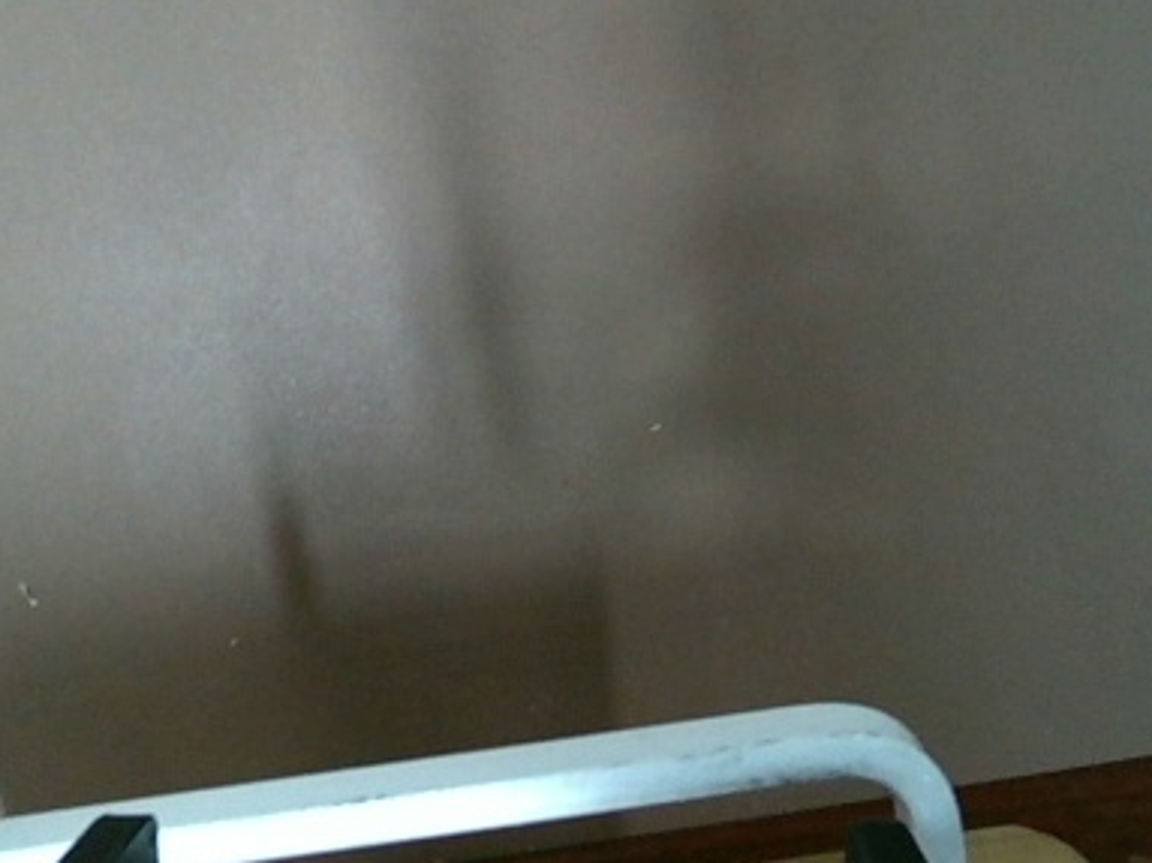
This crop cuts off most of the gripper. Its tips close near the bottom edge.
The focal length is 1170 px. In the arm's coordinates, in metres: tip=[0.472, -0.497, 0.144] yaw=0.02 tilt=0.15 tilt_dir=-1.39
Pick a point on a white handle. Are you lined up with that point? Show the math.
White handle: at (545, 783)
Going straight down, the gripper lands at: (506, 821)
Error right in the picture ≈ 0.006 m
Error up in the picture ≈ 0.006 m
Picture right, in the arm's axes = (cos(yaw), sin(yaw)) = (cos(0.02), sin(0.02)) = (1.000, 0.020)
Picture up, in the arm's axes = (-sin(yaw), cos(yaw)) = (-0.020, 1.000)
Move = error right × picture right + error up × picture up = 0.006 × (1.000, 0.020) + 0.006 × (-0.020, 1.000) = (0.006, 0.006) m
New position = tip + move = (0.472, -0.497) + (0.006, 0.006) = (0.478, -0.491) m
Length of the move = √(0.006² + 0.006²) = 0.008 m
Lined up (within 0.02 m)? 0.008 < 0.02, so yes
